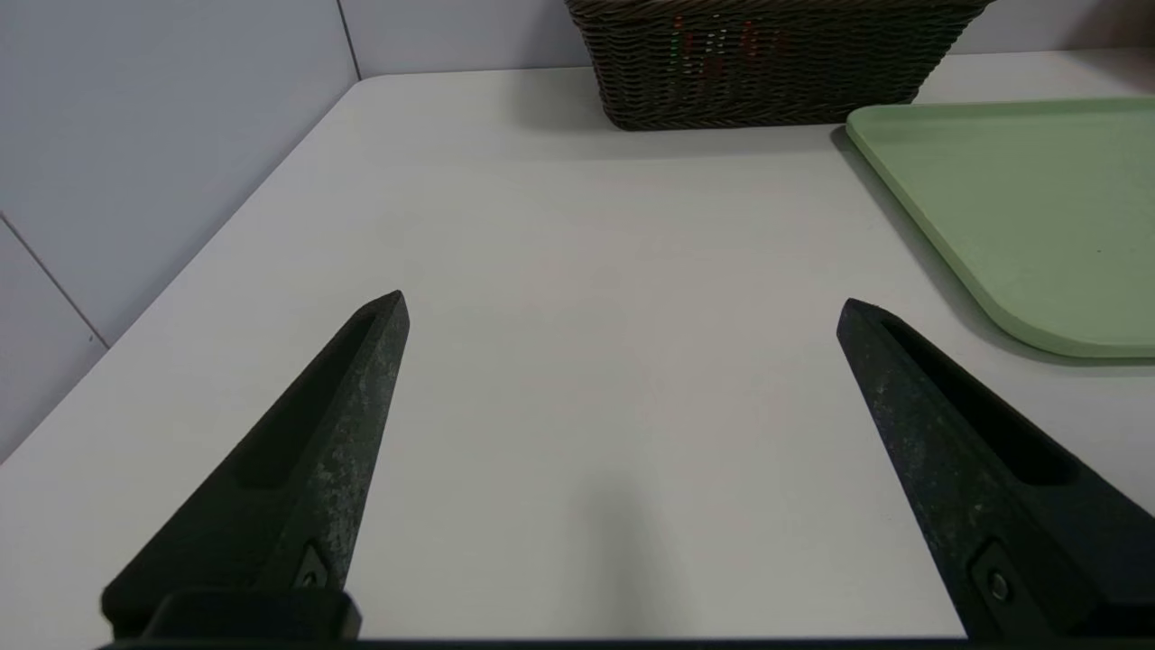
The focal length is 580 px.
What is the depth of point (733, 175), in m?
0.386
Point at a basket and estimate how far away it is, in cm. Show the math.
Position in the image: (707, 64)
Endpoints: (594, 65), (936, 65)
Span in the image = 936 - 594 = 342 px
Physical span ≈ 24.3 cm
Distance from the camera = focal length · physical span / span in the image = 580 · 24.3 / 342 = 41.2 cm
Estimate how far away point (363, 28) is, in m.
0.565
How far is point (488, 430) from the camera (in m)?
0.233
